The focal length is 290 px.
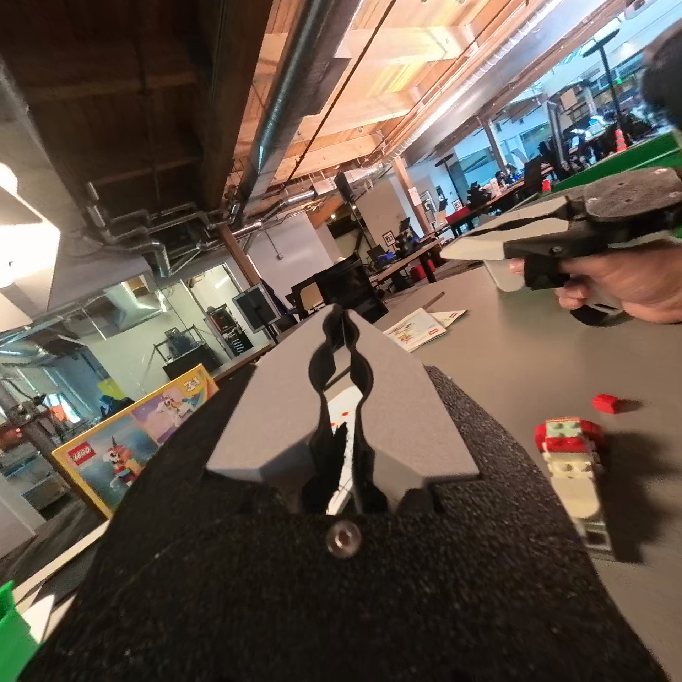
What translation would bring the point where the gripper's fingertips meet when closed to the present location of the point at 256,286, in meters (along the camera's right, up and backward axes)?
(-0.631, 0.388, -1.977)

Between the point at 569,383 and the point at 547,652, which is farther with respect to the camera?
the point at 569,383

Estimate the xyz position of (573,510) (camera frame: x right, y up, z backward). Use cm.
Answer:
(10.5, -7.7, -12.9)

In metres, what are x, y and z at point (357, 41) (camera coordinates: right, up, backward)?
(0.197, 3.579, -3.418)

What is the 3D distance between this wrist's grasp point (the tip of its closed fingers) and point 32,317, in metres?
0.676

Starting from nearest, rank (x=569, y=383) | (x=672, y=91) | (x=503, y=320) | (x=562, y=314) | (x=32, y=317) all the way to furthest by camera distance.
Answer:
(x=672, y=91) → (x=569, y=383) → (x=562, y=314) → (x=503, y=320) → (x=32, y=317)

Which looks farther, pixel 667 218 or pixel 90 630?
pixel 667 218

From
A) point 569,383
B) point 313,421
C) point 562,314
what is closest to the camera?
point 313,421

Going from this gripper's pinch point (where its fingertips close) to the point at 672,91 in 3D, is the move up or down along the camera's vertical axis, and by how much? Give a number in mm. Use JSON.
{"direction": "up", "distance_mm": 115}

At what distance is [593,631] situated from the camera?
0.042m

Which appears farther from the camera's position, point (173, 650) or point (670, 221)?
point (670, 221)

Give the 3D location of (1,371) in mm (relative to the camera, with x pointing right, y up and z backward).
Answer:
(-5457, -488, -4596)

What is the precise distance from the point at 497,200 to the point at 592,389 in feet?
15.228

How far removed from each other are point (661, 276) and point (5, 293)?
2.867 ft

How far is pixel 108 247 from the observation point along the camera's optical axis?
3.939 metres

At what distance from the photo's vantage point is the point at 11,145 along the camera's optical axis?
2.039 metres

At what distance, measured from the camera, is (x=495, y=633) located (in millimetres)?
40

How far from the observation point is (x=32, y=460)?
420.2 centimetres

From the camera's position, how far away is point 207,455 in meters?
0.068

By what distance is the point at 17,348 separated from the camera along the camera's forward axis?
4.837 meters

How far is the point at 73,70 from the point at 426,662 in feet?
12.074

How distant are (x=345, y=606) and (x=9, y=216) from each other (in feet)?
1.734

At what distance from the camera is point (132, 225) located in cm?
416.8

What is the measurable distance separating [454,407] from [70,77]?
361.3cm

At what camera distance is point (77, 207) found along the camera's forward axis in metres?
3.016

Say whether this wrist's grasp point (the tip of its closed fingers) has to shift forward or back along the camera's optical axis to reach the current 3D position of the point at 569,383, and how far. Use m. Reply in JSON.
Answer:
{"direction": "forward", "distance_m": 0.067}

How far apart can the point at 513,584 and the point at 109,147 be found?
475.6cm
